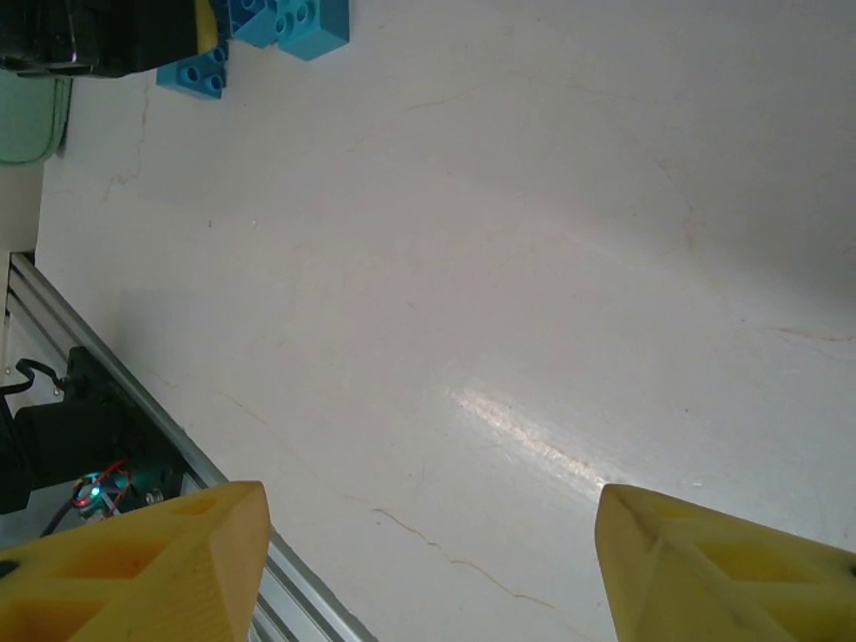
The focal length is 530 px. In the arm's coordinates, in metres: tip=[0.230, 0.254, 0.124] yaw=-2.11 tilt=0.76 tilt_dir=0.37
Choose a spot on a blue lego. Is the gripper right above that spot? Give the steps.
Blue lego: pixel (248, 30)
Spot straight below the gripper: (624, 409)
Offset right in the picture ~ -0.186 m
Offset up in the picture ~ 0.179 m
Picture right, in the arm's axes = (cos(yaw), sin(yaw)) = (cos(-2.11), sin(-2.11)) = (-0.513, -0.858)
Picture up, in the arm's axes = (-sin(yaw), cos(yaw)) = (0.858, -0.513)
Move = offset right * picture right + offset up * picture up = -0.186 * (-0.513, -0.858) + 0.179 * (0.858, -0.513) = (0.249, 0.068) m
Target = tip + move = (0.230, 0.254) + (0.249, 0.068) = (0.479, 0.322) m
Distance to move = sqrt(0.249**2 + 0.068**2) = 0.258 m
Lined up (within 0.02 m)? 0.258 >= 0.02, so no
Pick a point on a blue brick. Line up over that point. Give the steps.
Blue brick: pixel (313, 27)
Spot straight below the gripper: (624, 409)
Offset right in the picture ~ -0.138 m
Offset up in the picture ~ 0.167 m
Picture right, in the arm's axes = (cos(yaw), sin(yaw)) = (cos(-2.11), sin(-2.11)) = (-0.513, -0.858)
Picture up, in the arm's axes = (-sin(yaw), cos(yaw)) = (0.858, -0.513)
Move = offset right * picture right + offset up * picture up = -0.138 * (-0.513, -0.858) + 0.167 * (0.858, -0.513) = (0.214, 0.033) m
Target = tip + move = (0.230, 0.254) + (0.214, 0.033) = (0.444, 0.287) m
Distance to move = sqrt(0.214**2 + 0.033**2) = 0.217 m
Lined up before moving (within 0.02 m)? 0.217 >= 0.02, so no
